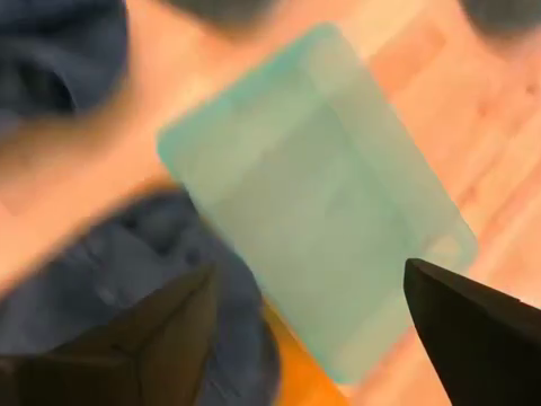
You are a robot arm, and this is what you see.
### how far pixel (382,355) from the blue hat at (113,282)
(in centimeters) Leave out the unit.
28.6

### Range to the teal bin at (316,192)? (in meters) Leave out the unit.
0.367

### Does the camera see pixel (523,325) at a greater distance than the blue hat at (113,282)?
No.

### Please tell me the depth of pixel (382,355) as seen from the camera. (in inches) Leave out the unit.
15.0

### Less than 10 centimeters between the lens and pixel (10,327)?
No.

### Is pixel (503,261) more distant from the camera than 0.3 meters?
Yes.

